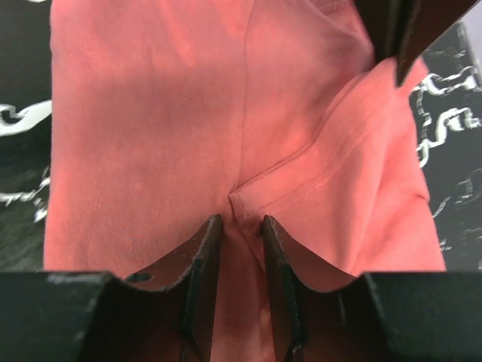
how far ahead along the gripper direction is the pink cloth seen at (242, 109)
Answer: 49mm.
how far left or right do the fingers have to go to be in line with the pink cloth
Answer: Right: 1mm.
